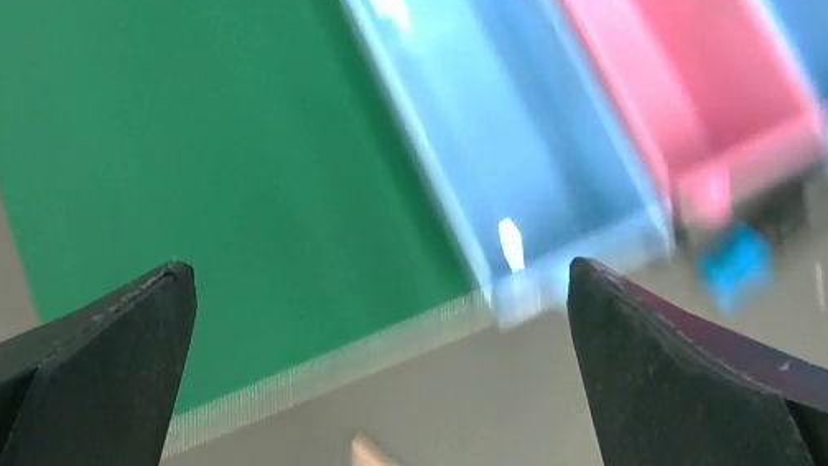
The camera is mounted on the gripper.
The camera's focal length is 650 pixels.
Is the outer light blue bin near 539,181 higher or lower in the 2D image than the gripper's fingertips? higher
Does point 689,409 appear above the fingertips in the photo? no
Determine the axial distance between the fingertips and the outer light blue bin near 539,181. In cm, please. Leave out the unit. 12.5
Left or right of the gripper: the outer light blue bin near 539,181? right
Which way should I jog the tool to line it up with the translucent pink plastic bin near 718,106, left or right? right
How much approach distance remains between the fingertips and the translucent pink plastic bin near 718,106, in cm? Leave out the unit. 14.5
